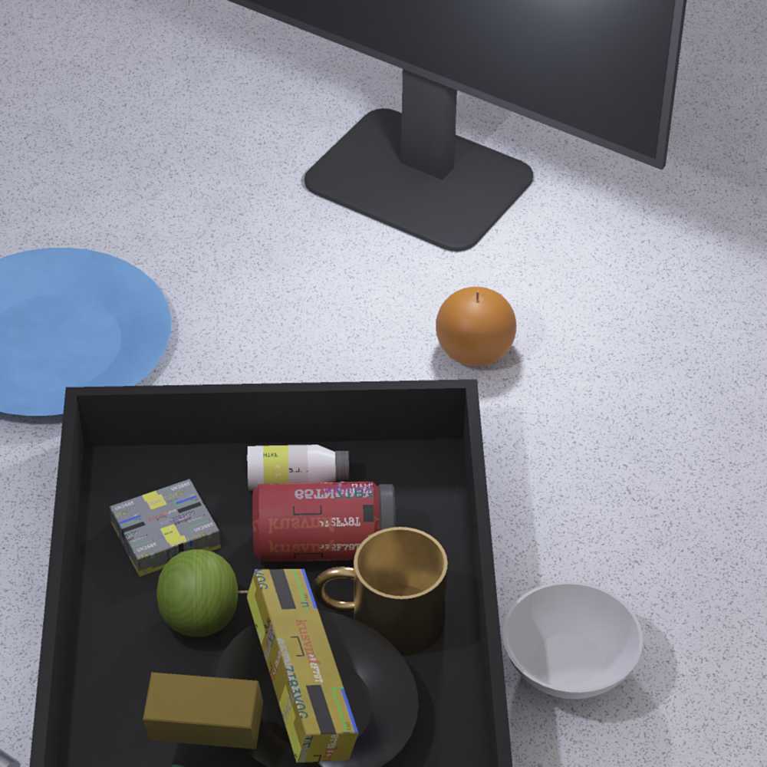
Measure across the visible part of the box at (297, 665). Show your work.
Physical size ≈ 5.6 cm
Endpoints: (270, 674), (332, 655)
Size in pixels = √((332 − 270)² + (674 − 655)²) = 65 px
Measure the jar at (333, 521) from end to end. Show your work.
Physical size ≈ 13.1 cm
Endpoints: (253, 523), (395, 520)
Size in pixels = √((395 − 253)² + (523 − 520)²) = 142 px
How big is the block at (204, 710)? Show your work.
Physical size ≈ 9.7 cm
Endpoints: (145, 705), (261, 715)
Size in pixels = √((261 − 145)² + (715 − 705)²) = 116 px
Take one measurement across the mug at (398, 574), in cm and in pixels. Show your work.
Physical size ≈ 9.8 cm
Endpoints: (366, 625), (425, 533)
Size in pixels = √((425 − 366)² + (625 − 533)²) = 109 px
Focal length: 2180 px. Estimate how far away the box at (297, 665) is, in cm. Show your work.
Distance from the camera = focal length × physical size / size in pixels = 2180 × 5.6 / 65 = 187.8 cm
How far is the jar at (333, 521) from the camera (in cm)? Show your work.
Distance from the camera = focal length × physical size / size in pixels = 2180 × 13.1 / 142 = 201.1 cm
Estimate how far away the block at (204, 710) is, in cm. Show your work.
Distance from the camera = focal length × physical size / size in pixels = 2180 × 9.7 / 116 = 182.3 cm
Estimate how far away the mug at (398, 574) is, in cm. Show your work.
Distance from the camera = focal length × physical size / size in pixels = 2180 × 9.8 / 109 = 196.0 cm
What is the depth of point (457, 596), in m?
2.024
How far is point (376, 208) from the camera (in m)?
2.403
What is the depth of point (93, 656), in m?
1.971
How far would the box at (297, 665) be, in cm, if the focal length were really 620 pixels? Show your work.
Distance from the camera = focal length × physical size / size in pixels = 620 × 5.6 / 65 = 53.4 cm
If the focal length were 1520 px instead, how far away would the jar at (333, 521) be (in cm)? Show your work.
Distance from the camera = focal length × physical size / size in pixels = 1520 × 13.1 / 142 = 140.2 cm
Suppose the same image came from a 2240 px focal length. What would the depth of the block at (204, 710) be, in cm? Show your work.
Distance from the camera = focal length × physical size / size in pixels = 2240 × 9.7 / 116 = 187.3 cm
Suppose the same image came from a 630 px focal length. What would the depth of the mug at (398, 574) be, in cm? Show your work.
Distance from the camera = focal length × physical size / size in pixels = 630 × 9.8 / 109 = 56.6 cm
